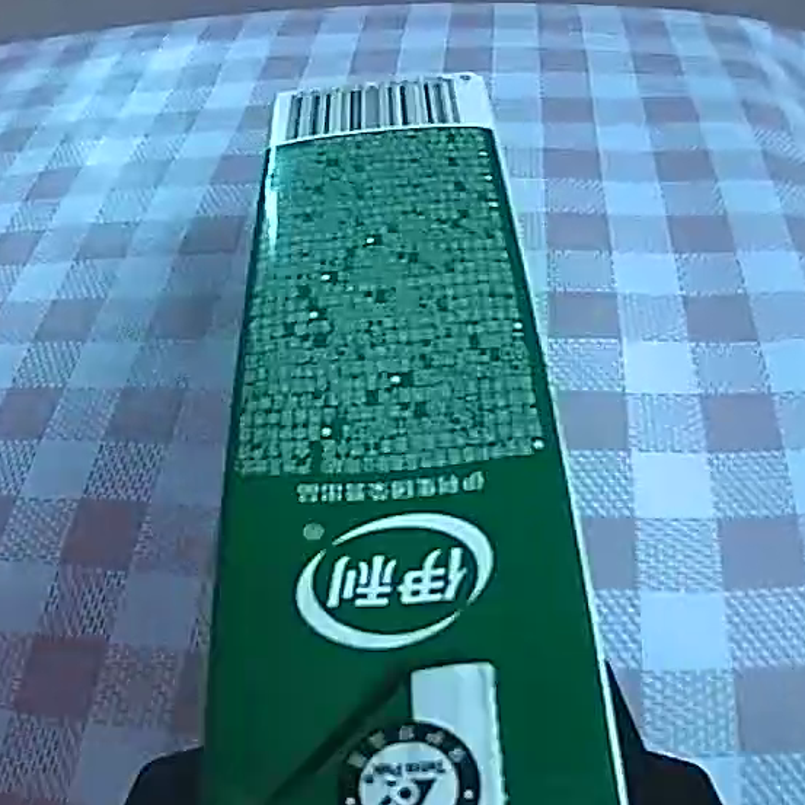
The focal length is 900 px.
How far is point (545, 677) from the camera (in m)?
0.08
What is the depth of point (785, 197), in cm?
20.5
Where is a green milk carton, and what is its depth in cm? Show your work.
Location: (395, 438)
Endpoints: (218, 528), (572, 497)
Size in pixels = sqrt((572 - 218)^2 + (528 - 497)^2) = 355 px
Real size: about 3.7 cm
Depth = focal length * real size / size in pixels = 900 * 3.7 / 355 = 9.4 cm
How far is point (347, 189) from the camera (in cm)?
12.6
